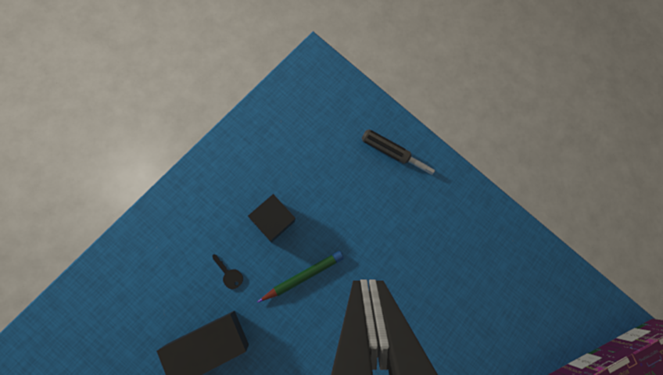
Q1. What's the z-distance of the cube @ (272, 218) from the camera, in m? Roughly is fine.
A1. 0.37 m

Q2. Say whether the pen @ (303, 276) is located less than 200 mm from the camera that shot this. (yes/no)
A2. no

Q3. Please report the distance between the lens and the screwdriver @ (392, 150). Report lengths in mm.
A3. 417 mm

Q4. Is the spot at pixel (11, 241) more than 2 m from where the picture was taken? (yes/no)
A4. no

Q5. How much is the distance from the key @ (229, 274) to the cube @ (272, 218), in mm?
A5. 76 mm

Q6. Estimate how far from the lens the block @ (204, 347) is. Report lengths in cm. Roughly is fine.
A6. 34 cm

